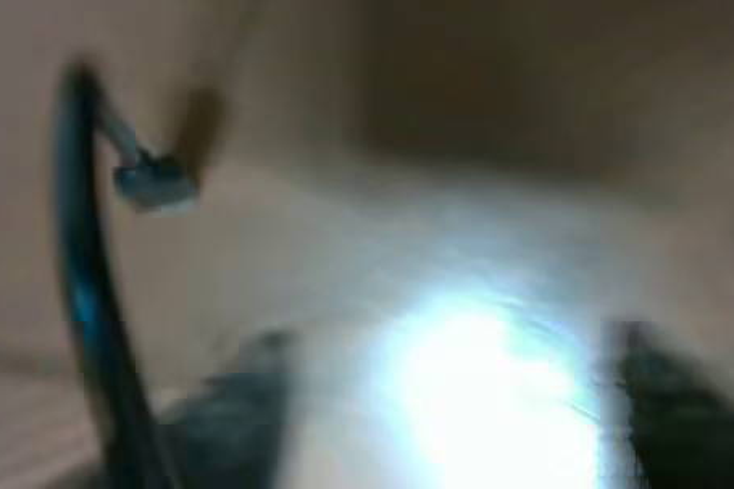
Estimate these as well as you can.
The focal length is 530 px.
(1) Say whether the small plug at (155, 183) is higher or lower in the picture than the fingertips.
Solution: In the picture, the small plug at (155, 183) appears higher than the fingertips.
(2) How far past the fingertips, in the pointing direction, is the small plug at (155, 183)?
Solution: Roughly 7.3 cm ahead of the tips.
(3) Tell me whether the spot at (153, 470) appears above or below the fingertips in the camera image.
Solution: In the camera image, the spot at (153, 470) is below the fingertips.
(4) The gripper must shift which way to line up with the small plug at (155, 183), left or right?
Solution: It's left for the small plug at (155, 183).
